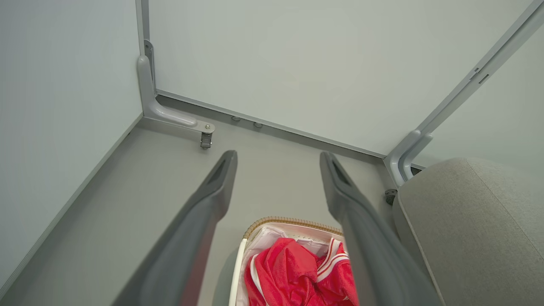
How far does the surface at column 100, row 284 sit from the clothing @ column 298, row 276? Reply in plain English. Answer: I'd say 381 mm.
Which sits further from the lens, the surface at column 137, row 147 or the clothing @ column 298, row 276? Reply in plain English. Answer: The surface at column 137, row 147 sits farther back.
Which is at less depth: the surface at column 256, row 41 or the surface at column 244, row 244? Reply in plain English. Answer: Looks like the surface at column 244, row 244.
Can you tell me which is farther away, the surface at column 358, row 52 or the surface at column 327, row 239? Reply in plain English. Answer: The surface at column 358, row 52 is deeper.
